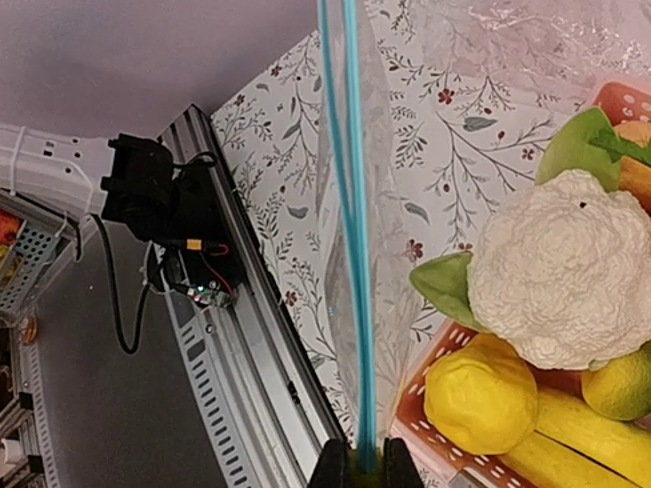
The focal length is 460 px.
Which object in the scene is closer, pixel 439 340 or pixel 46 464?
pixel 439 340

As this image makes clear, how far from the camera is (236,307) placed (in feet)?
1.538

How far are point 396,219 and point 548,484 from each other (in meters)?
0.257

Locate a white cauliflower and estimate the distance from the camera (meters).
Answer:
(570,266), 0.190 meters

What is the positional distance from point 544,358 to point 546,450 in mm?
103

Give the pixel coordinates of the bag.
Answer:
[379, 279]

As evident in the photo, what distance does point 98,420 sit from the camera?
52.9cm

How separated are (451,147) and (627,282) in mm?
249

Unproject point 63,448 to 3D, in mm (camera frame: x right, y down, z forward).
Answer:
(-390, 303, 552)

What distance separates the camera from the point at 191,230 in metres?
0.474

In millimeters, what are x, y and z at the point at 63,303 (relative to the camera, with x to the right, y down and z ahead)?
(-427, 99, 655)

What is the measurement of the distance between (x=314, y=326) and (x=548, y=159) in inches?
10.12

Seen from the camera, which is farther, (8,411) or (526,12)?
(8,411)

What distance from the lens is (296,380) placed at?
0.406 metres

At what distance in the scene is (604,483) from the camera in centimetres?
22.6

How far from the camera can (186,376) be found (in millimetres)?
474

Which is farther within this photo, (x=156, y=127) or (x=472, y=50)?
(x=156, y=127)

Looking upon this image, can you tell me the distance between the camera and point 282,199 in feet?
1.604

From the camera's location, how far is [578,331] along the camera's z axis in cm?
19.1
